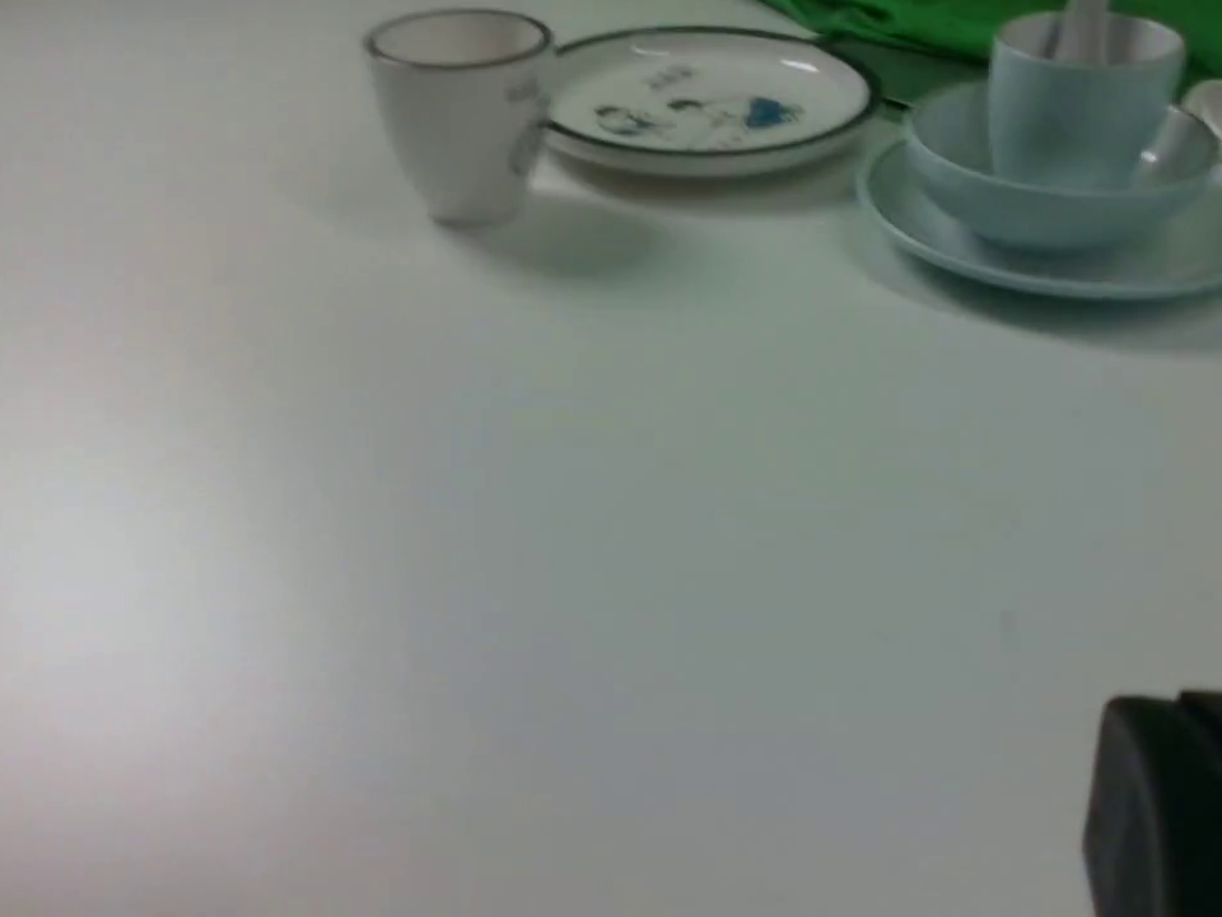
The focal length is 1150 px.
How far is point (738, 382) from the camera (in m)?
0.405
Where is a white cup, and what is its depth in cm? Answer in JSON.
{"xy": [438, 116], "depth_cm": 46.0}
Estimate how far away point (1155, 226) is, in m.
0.458
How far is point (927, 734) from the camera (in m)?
0.285
